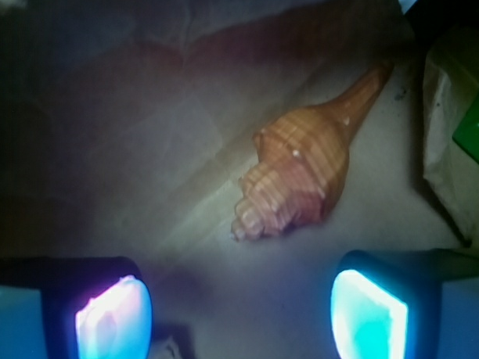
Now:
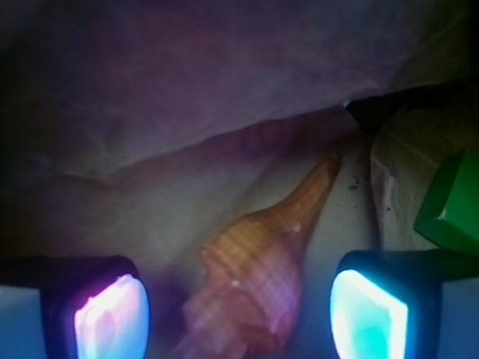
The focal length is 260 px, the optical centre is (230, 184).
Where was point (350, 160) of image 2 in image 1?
[400, 70]
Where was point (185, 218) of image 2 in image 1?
[239, 108]
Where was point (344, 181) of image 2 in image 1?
[392, 89]
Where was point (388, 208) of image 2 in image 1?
[438, 104]
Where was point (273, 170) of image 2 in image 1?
[325, 71]
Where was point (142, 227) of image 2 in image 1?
[200, 112]
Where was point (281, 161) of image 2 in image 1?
[334, 63]
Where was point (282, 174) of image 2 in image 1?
[334, 76]
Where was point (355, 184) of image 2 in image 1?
[402, 94]
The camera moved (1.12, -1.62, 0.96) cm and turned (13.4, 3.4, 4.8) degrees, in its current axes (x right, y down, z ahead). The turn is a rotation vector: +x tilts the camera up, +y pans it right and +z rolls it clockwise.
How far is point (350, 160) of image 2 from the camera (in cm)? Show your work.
In image 1: (400, 70)
Lens distortion: too large to triangulate
Depth by eye ≈ 9.6 cm
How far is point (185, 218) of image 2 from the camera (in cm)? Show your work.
In image 1: (239, 108)
Lens distortion: small
Without the rotation = (239, 108) rotated by (-13.4, -3.4, -4.8) degrees = (220, 171)
Parallax in y = 171 - 218 = -47 px
Pixels from centre = 171 - 184 = -13 px
Depth = (focal length × move down - pixels from centre × move ahead) / parallax = (260 × (-1.62) - (-13) × 0.96) / (-47) = (-421.2 - (-12.48)) / (-47) = -408.72 / (-47) = 8.7 cm
